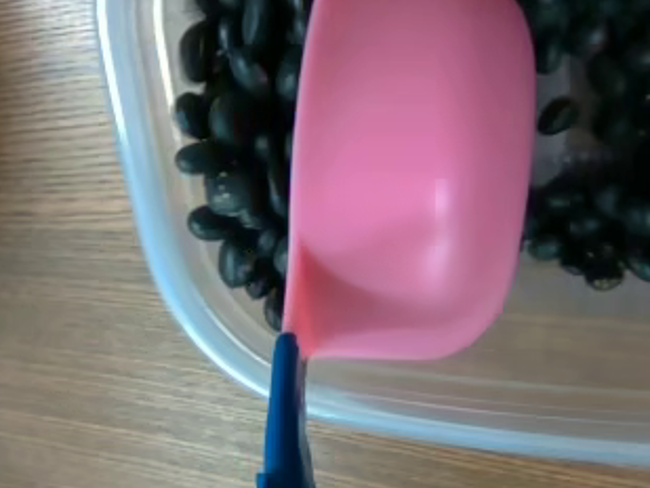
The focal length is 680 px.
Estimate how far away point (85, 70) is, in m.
0.22
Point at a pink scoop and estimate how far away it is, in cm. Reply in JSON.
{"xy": [415, 110], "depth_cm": 11.2}
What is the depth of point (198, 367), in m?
0.24
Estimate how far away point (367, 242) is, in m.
0.11
